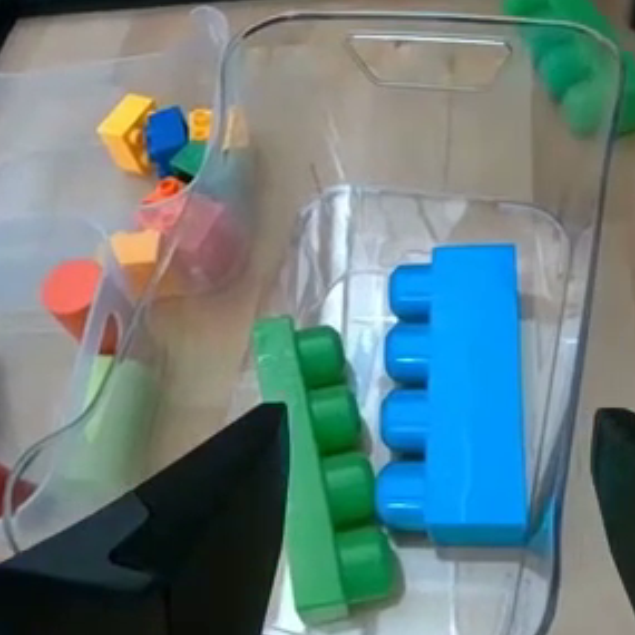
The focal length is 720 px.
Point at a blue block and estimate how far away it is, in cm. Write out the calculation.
Position in the image: (453, 413)
Edge pixels: (452, 246), (452, 544)
Apparent span = 544 - 246 = 298 px
Physical span ≈ 13.1 cm
Depth = focal length × physical span / apparent span = 720 × 13.1 / 298 = 31.7 cm
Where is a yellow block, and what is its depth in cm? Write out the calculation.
Position in the image: (121, 128)
Edge pixels: (125, 169), (127, 94)
Apparent span = √((127 - 125)² + (169 - 94)²) = 75 px
Physical span ≈ 4.4 cm
Depth = focal length × physical span / apparent span = 720 × 4.4 / 75 = 42.2 cm
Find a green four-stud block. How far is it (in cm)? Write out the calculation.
Position in the image: (335, 540)
Edge pixels: (298, 330), (350, 609)
Apparent span = √((350 - 298)² + (609 - 330)²) = 284 px
Physical span ≈ 11.9 cm
Depth = focal length × physical span / apparent span = 720 × 11.9 / 284 = 30.2 cm
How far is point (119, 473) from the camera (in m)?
0.317
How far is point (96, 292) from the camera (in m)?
0.310
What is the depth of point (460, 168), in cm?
40.2
